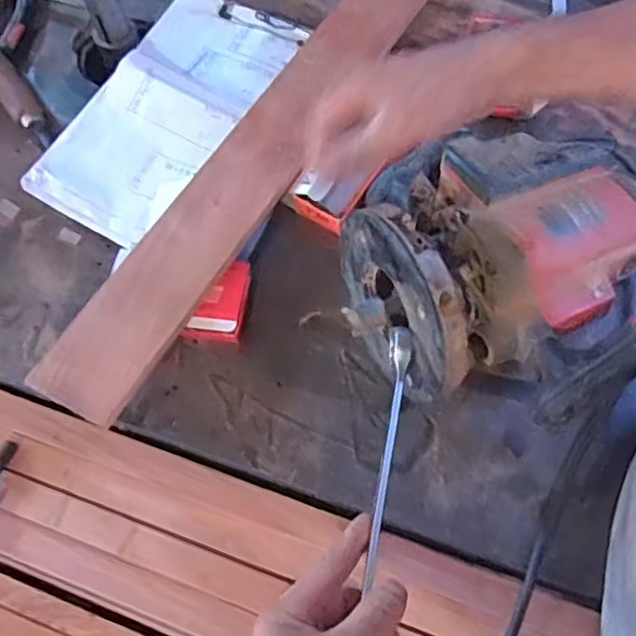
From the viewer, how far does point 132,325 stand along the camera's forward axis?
0.567 metres

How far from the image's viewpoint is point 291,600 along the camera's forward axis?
393mm

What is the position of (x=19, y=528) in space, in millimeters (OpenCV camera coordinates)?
(-261, 183, 580)

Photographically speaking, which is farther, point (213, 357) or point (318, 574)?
point (213, 357)

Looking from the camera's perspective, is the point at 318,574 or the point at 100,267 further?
the point at 100,267

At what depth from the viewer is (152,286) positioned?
582 millimetres

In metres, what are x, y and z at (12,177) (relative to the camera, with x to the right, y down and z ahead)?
(-0.316, -0.146, 0.675)

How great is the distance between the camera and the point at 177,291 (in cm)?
57.7

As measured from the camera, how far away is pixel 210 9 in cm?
72.8

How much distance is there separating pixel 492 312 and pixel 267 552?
0.273m

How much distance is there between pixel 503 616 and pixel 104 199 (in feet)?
1.704

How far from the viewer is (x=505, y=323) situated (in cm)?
49.4

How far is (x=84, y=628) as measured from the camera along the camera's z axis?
79.0cm

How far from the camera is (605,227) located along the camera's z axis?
0.527 m

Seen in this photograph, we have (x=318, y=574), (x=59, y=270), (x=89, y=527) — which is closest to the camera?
(x=318, y=574)

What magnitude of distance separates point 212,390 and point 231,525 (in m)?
0.116

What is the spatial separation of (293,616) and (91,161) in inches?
18.79

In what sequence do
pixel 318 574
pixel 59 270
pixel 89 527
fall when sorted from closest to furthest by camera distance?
pixel 318 574 → pixel 89 527 → pixel 59 270

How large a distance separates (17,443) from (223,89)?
16.00 inches

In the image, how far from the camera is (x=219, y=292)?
23.25 inches

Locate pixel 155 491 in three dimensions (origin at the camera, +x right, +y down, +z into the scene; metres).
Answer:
(-0.142, 0.151, 0.582)

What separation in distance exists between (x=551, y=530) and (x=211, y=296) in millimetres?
347

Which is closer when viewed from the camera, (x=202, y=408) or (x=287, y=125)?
(x=202, y=408)
